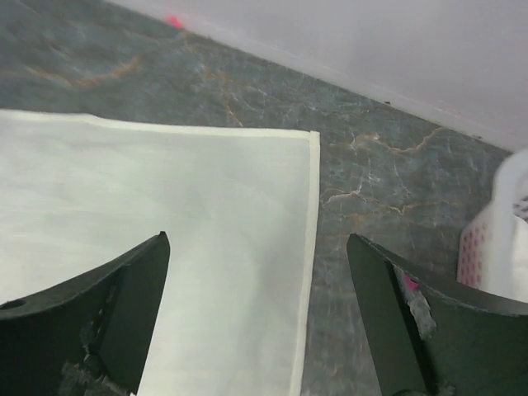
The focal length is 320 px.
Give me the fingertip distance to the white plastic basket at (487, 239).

roughly 16.5 centimetres

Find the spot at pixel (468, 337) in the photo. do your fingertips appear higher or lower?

higher

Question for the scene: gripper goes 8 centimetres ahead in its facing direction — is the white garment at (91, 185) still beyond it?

yes

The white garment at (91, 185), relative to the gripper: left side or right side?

left

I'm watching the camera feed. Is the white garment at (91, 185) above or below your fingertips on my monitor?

above

